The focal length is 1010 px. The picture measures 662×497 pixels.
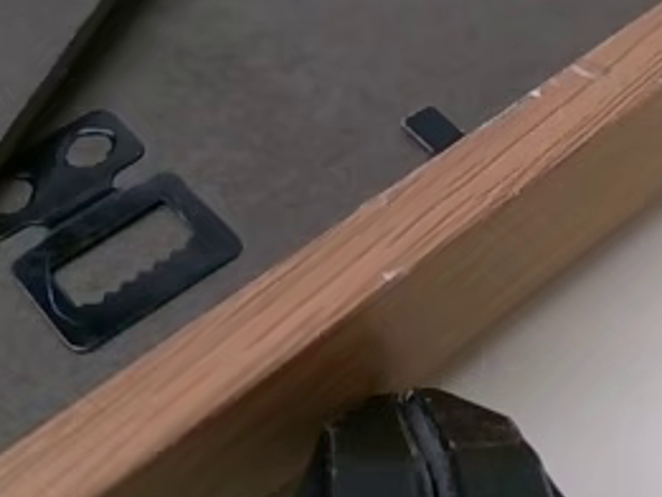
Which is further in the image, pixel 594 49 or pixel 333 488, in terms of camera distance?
pixel 594 49

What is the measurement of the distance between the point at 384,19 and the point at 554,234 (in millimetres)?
37

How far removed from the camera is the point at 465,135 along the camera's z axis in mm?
111

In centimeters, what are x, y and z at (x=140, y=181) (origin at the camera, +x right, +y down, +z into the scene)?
(-2.1, -0.7, 11.3)

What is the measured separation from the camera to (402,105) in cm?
11.5

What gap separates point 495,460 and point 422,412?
0.038 ft

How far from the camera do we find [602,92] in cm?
10.4

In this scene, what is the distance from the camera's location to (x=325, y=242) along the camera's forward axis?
95mm

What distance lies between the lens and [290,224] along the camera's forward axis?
0.106 meters

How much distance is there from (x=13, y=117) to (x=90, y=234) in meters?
0.020

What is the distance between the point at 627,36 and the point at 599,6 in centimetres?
1.2

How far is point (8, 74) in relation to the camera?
4.82 inches

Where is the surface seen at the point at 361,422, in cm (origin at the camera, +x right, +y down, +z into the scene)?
(0.3, 1.5, 8.6)

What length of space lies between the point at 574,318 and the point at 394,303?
1.26 inches

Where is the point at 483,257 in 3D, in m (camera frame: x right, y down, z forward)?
(0.015, 0.001, 0.100)

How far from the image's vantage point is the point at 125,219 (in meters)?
0.109

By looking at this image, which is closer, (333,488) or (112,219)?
(333,488)

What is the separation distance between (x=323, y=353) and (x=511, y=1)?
56mm

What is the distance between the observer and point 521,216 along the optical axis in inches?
3.97

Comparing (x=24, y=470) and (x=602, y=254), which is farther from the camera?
(x=602, y=254)

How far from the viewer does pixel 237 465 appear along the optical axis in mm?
89
